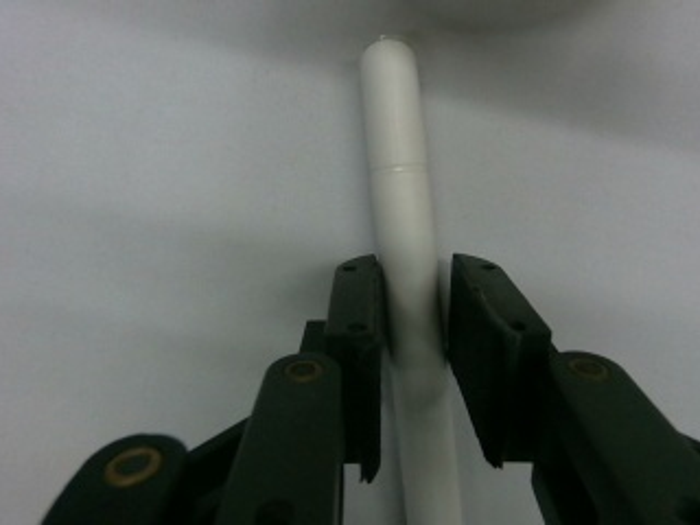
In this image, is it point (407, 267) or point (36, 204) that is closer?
point (407, 267)

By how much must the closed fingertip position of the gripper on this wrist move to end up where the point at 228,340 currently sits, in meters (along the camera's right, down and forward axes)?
(-0.044, 0.011, 0.001)

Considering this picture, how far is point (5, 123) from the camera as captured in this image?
115mm

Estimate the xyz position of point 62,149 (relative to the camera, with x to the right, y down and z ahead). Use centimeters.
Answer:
(-6.7, -2.6, 11.4)

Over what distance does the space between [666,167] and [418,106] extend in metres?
0.06

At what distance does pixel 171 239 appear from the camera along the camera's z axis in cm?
11.4

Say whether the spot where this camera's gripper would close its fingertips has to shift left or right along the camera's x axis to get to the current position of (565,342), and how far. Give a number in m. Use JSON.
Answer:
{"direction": "right", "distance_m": 0.036}

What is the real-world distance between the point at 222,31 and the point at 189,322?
2.70 inches

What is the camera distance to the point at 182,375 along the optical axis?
0.11 meters

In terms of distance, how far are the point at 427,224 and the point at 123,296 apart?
74 mm

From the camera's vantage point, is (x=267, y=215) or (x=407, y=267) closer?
(x=407, y=267)

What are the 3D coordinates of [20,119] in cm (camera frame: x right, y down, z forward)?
(-7.7, -3.4, 11.5)

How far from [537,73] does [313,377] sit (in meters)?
0.09

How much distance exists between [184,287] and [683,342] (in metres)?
0.12

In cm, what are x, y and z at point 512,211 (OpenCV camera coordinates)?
(3.9, -1.2, 11.0)

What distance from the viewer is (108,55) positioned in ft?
0.37

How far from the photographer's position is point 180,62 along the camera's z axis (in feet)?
0.37

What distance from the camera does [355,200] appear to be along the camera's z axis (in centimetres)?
11.2

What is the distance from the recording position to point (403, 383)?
0.09m

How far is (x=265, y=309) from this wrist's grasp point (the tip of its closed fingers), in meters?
0.04

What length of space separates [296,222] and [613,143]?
0.254 ft

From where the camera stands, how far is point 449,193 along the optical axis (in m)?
0.11

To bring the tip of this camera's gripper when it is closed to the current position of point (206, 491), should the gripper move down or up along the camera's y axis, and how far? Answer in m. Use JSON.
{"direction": "down", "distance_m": 0.022}

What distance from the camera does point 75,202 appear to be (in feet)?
0.38
